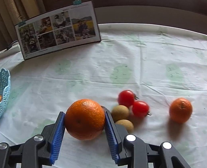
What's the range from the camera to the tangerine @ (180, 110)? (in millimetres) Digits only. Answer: 152
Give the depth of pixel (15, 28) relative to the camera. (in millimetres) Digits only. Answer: 334
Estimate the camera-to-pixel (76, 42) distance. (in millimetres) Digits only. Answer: 387
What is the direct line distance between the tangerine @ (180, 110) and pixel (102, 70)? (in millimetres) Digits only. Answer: 188
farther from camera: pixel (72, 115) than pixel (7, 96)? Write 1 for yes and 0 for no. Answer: 0
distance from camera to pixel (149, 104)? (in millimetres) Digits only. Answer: 200
